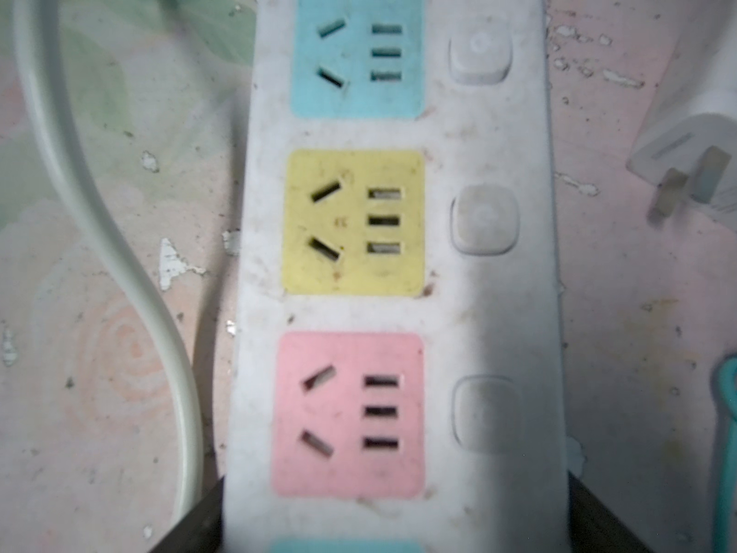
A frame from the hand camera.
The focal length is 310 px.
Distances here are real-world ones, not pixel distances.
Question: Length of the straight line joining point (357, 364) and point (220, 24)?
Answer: Close to 13.2 cm.

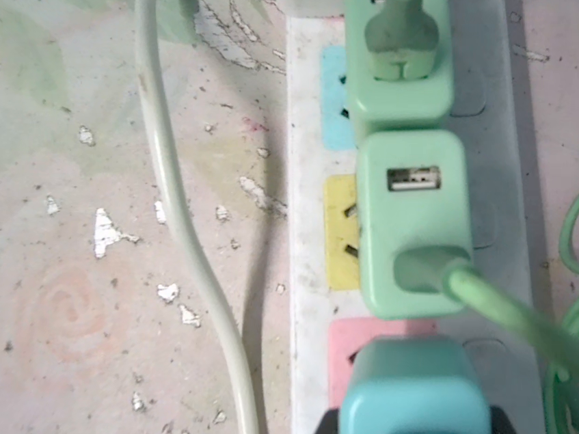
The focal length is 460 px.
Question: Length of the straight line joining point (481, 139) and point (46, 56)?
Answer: Close to 16.8 cm.

